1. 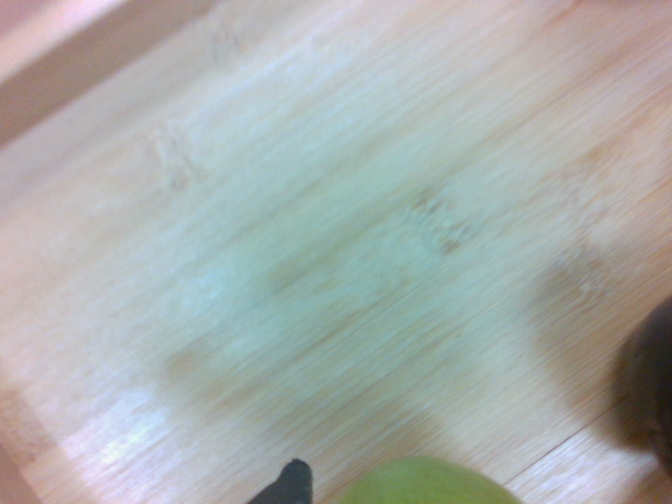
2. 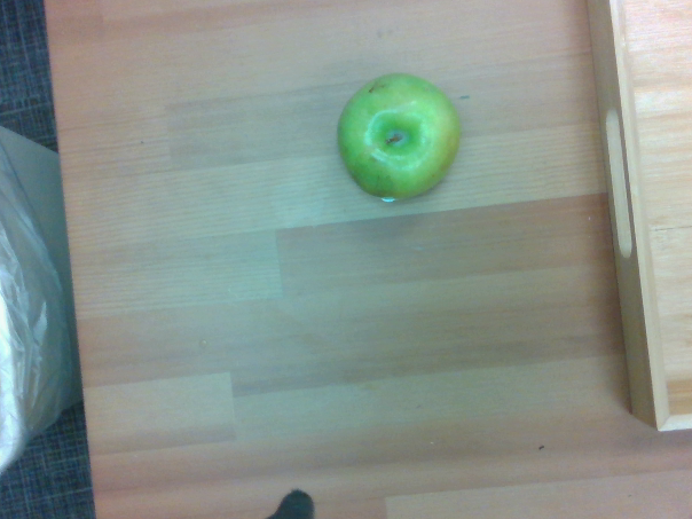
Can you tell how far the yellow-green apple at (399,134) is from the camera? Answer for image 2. 36.3 centimetres
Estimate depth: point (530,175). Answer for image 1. 17.6 centimetres
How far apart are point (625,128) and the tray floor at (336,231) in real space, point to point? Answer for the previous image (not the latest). 8.5 centimetres
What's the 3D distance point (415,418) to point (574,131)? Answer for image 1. 9.0 centimetres
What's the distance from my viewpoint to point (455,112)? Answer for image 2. 37.8 centimetres
